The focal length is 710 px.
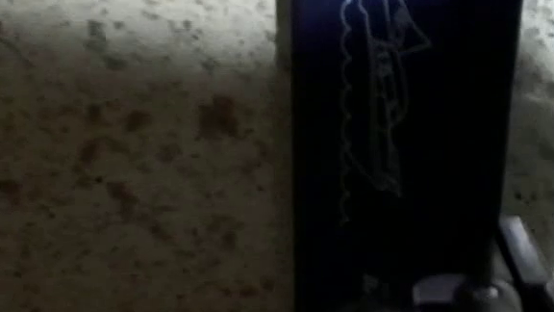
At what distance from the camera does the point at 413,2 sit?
0.15m

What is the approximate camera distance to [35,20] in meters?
0.23

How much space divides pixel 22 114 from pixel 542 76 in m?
0.17

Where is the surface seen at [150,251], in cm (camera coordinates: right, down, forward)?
(-4.3, 3.4, 25.1)

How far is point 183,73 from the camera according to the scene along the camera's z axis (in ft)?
0.75

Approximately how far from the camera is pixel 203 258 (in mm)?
250

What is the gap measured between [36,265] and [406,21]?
16.4 cm

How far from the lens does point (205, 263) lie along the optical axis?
0.824 ft

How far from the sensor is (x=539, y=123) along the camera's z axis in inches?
8.71

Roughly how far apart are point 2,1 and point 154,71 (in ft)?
0.16

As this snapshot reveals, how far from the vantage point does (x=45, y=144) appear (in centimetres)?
24.0

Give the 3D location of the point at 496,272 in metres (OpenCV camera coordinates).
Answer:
(0.043, 0.023, 0.134)

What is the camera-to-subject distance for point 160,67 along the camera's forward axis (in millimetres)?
228

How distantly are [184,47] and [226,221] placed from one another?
0.06m

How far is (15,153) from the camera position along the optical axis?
0.794ft

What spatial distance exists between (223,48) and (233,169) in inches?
1.60

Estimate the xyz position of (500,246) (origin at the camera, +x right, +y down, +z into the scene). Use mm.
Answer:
(47, 19, 145)

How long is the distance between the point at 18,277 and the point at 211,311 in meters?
0.07
